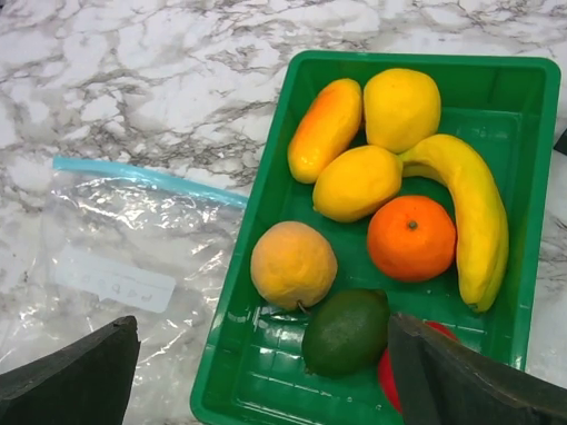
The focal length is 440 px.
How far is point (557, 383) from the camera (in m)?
0.35
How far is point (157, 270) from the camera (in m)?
0.48
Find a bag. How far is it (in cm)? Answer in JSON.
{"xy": [138, 241], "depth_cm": 50.0}
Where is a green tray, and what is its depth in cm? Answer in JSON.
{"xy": [254, 392], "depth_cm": 41.4}
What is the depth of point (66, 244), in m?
0.53
